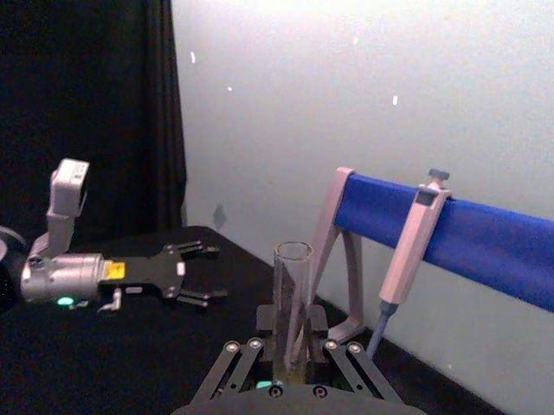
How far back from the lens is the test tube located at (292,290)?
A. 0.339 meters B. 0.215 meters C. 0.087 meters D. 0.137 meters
D
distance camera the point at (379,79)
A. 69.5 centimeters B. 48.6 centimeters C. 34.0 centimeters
B
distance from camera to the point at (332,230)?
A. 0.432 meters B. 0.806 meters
A
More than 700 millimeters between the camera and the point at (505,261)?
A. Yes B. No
B
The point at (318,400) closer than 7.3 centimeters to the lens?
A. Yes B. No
B
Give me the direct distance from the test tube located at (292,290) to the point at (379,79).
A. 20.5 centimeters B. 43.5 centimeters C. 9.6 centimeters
B
